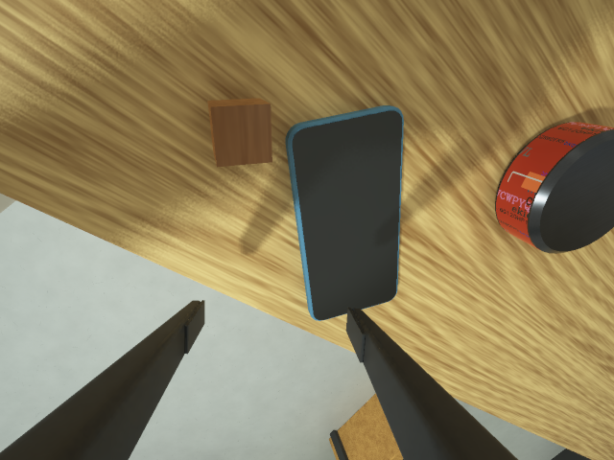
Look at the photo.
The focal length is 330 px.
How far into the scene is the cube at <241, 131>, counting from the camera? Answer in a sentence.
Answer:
Its depth is about 5.8 inches.
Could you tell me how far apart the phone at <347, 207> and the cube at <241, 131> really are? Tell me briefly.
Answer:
Straight line: 3.4 inches.
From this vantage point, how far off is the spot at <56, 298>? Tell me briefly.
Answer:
Approximately 35.4 inches.
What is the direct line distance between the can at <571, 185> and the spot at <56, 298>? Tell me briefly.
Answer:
About 45.2 inches, straight-line.
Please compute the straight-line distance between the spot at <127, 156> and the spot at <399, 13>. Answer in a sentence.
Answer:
I'd say 6.2 inches.
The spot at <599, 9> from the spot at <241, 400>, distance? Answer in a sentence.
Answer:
I get 57.5 inches.
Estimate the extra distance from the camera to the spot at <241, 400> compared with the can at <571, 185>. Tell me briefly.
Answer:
43.8 inches behind.
